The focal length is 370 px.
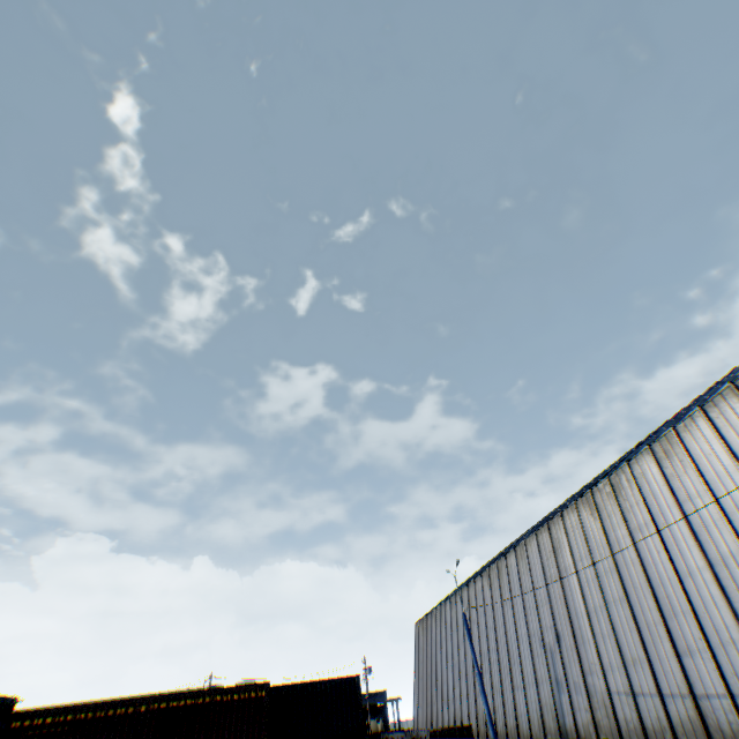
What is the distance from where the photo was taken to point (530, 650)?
21750mm

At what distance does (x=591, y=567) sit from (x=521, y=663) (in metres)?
8.94

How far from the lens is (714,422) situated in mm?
14242

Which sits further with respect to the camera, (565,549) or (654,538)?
(565,549)

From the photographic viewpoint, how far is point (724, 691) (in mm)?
11898

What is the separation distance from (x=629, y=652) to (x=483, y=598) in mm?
14452

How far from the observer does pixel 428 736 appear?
20.6 meters

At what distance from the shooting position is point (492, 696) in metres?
24.5

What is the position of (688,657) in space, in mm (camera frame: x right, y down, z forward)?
(11476, 10355, 13281)

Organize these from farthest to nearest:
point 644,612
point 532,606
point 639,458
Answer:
point 532,606 > point 639,458 > point 644,612

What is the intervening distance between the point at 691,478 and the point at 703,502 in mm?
998

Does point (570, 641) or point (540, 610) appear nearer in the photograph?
point (570, 641)

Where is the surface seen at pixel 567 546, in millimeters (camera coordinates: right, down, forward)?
(11121, 9954, 20750)

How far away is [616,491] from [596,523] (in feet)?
7.02

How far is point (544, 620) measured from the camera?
21.3m

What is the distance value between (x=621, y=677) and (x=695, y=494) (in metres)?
8.55

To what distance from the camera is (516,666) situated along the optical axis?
2286 centimetres

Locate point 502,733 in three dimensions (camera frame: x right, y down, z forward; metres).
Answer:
(8.21, 22.43, 22.75)

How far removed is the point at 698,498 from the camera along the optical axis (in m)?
14.2

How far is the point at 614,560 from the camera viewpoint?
1738cm

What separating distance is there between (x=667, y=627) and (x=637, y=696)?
10.8 ft

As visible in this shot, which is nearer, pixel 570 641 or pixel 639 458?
pixel 639 458

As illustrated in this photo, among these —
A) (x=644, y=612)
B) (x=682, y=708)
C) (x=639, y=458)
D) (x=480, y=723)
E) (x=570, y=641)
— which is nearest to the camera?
(x=682, y=708)
